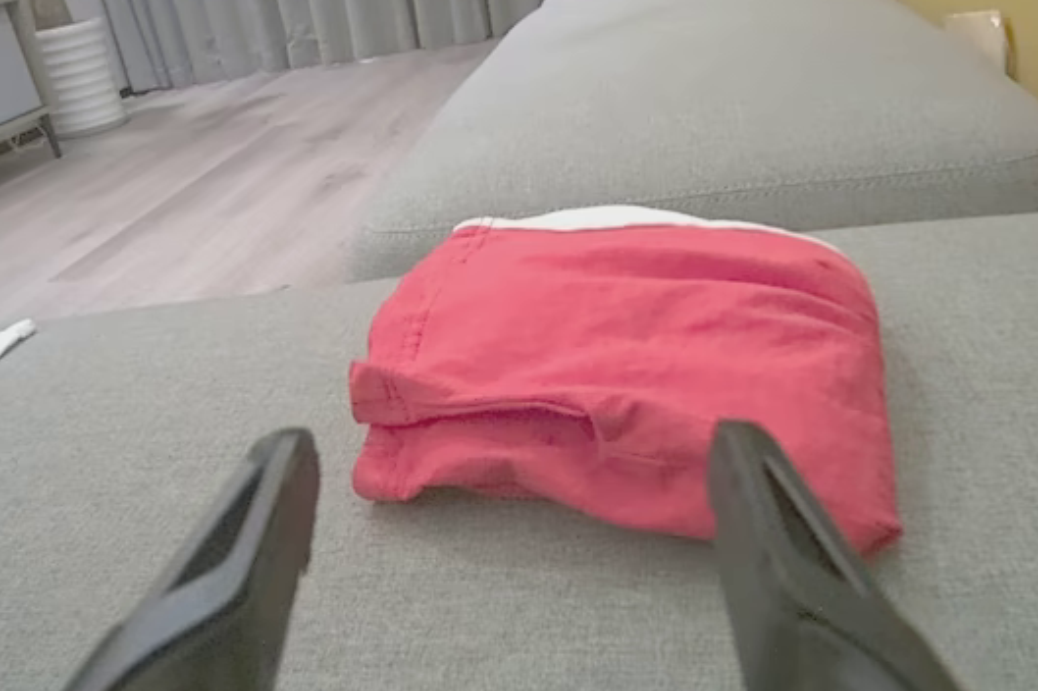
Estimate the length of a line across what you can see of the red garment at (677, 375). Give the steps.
Actual size ≈ 15.7 cm
Opposite edges: (370, 338), (884, 400)
Size in pixels = √((884 - 370)² + (400 - 338)²) = 518 px
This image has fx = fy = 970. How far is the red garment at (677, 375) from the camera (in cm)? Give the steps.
Depth = focal length · actual size / size in pixels = 970 · 15.7 / 518 = 29.4 cm
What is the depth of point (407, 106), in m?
2.91
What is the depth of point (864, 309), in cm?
30.4
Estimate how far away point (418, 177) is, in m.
0.79
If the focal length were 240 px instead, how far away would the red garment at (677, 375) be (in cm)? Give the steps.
Depth = focal length · actual size / size in pixels = 240 · 15.7 / 518 = 7.3 cm
